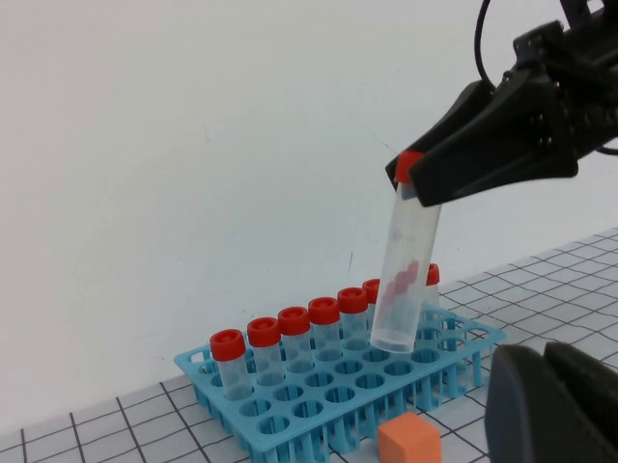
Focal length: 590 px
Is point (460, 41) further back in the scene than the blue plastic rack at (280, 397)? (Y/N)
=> Y.
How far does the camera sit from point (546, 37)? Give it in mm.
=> 341 mm.
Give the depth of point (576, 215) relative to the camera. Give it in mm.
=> 1013 mm.
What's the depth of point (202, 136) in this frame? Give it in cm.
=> 66.0 cm.
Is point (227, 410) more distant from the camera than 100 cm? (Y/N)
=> N.
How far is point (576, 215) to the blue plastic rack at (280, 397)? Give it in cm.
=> 70.5 cm.
